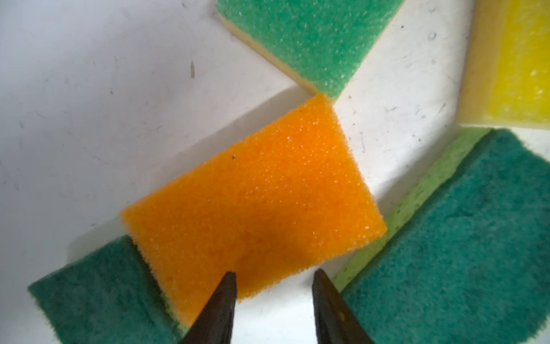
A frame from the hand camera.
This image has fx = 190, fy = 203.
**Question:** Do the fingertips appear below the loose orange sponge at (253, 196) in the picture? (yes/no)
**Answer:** yes

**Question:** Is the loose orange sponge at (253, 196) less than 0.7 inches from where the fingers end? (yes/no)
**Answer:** no

